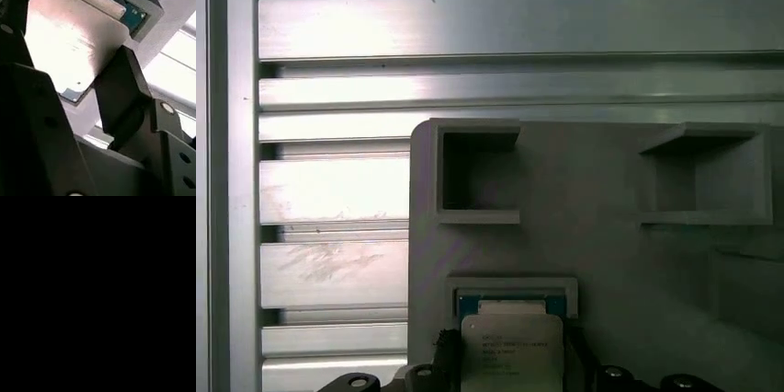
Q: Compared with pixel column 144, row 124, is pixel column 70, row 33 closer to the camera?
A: nope
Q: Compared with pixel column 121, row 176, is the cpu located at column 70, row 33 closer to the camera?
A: nope
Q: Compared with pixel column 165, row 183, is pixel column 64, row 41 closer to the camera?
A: nope
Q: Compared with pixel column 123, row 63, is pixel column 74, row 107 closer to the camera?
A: nope
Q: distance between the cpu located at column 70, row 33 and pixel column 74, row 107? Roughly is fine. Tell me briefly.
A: About 4 cm apart.
